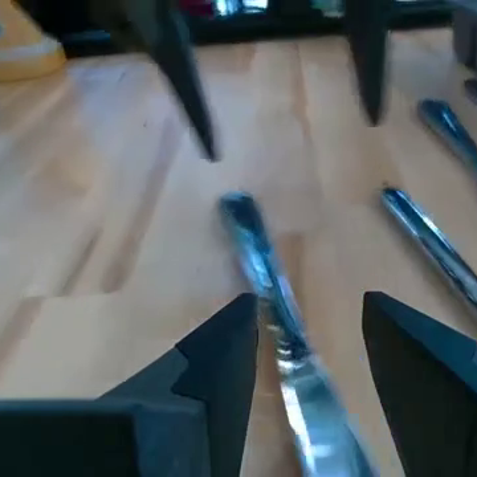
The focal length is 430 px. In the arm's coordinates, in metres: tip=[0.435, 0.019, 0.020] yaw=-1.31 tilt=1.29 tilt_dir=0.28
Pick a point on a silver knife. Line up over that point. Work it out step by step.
Silver knife: pixel (331, 455)
Going straight down, the gripper lands at: (316, 395)
Error right in the image ≈ 0.002 m
Error up in the image ≈ -0.018 m
Image right, in the arm's axes = (cos(yaw), sin(yaw)) = (cos(-1.31), sin(-1.31)) = (0.258, -0.966)
Image up, in the arm's axes = (-sin(yaw), cos(yaw)) = (0.966, 0.258)
Move = error right · image right + error up · image up = 0.002 · (0.258, -0.966) + (-0.018) · (0.966, 0.258) = (-0.017, -0.007) m
Goal = tip + move = (0.435, 0.019) + (-0.017, -0.007) = (0.418, 0.012) m
Length of the move = √((-0.017)² + (-0.007)²) = 0.018 m
Lined up already (within 0.02 m)? 0.018 < 0.02, so yes
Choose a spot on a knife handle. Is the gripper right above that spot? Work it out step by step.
Knife handle: pixel (437, 114)
Going straight down, the gripper lands at: (316, 395)
Error right in the image ≈ 0.095 m
Error up in the image ≈ 0.196 m
Image right, in the arm's axes = (cos(yaw), sin(yaw)) = (cos(-1.31), sin(-1.31)) = (0.258, -0.966)
Image up, in the arm's axes = (-sin(yaw), cos(yaw)) = (0.966, 0.258)
Move = error right · image right + error up · image up = 0.095 · (0.258, -0.966) + 0.196 · (0.966, 0.258) = (0.214, -0.041) m
Goal = tip + move = (0.435, 0.019) + (0.214, -0.041) = (0.649, -0.022) m
Length of the move = √(0.214² + (-0.041)²) = 0.218 m
Lined up (within 0.02 m)? 0.218 ≥ 0.02, so no
